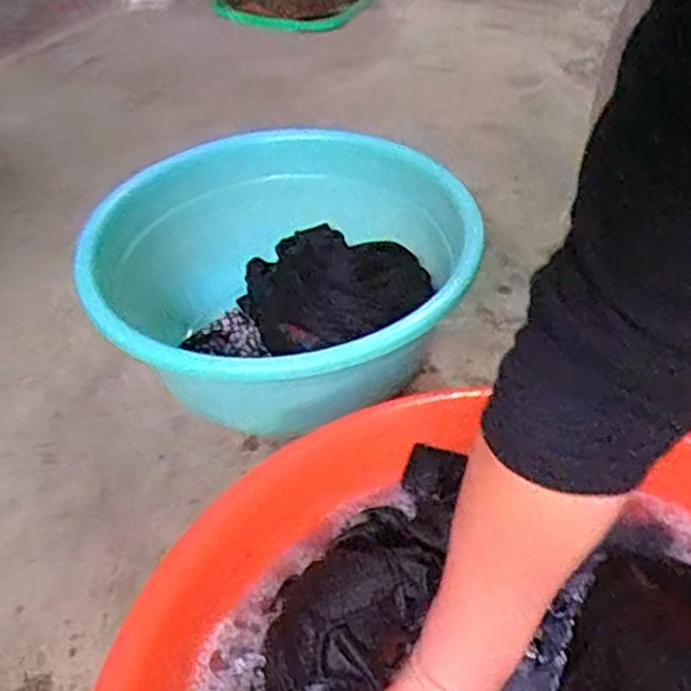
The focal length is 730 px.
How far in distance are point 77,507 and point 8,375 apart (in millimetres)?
192

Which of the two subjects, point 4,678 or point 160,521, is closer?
point 4,678

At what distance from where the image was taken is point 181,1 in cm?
142.0

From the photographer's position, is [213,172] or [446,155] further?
[446,155]

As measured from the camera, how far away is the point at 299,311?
2.332 ft

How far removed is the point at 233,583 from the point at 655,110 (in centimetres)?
37.1

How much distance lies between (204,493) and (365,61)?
89.4cm

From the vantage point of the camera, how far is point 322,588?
454mm

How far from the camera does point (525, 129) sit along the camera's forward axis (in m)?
1.15

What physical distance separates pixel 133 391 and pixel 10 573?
0.20 meters

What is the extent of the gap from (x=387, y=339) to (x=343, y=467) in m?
0.11

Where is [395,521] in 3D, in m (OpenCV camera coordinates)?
(0.035, 0.124, 0.515)

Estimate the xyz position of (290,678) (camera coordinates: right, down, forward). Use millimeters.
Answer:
(-31, 189, 415)

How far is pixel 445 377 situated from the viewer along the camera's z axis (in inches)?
29.41

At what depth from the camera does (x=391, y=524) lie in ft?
1.68

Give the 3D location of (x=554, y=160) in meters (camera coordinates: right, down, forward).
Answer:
(0.310, -0.274, 1.086)

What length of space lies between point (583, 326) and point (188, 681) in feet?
1.03

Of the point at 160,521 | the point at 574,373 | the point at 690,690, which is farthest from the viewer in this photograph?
the point at 160,521

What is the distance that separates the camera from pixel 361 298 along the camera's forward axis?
2.356 feet

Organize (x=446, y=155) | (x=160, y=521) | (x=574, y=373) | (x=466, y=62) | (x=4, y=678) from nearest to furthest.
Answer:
(x=574, y=373), (x=4, y=678), (x=160, y=521), (x=446, y=155), (x=466, y=62)

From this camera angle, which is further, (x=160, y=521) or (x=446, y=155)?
(x=446, y=155)

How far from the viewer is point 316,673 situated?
41.6cm

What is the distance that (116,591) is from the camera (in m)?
0.59
